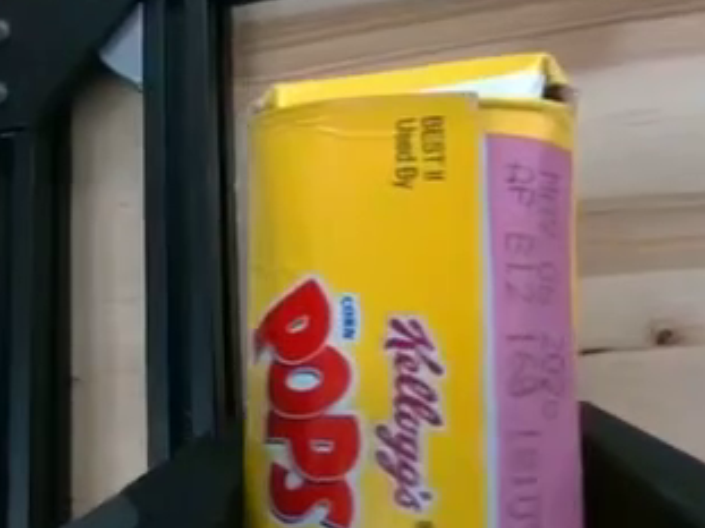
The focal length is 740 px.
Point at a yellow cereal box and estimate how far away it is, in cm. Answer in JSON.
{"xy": [413, 486], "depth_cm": 6.8}
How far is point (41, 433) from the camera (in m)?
0.206
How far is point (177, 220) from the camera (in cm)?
20.3
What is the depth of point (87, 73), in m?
0.220
